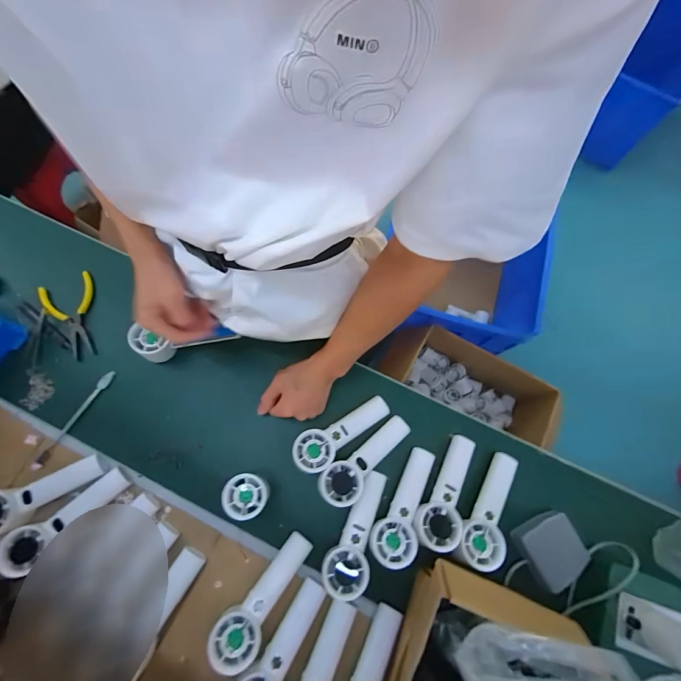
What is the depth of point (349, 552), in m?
0.449
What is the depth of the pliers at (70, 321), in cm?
58.0
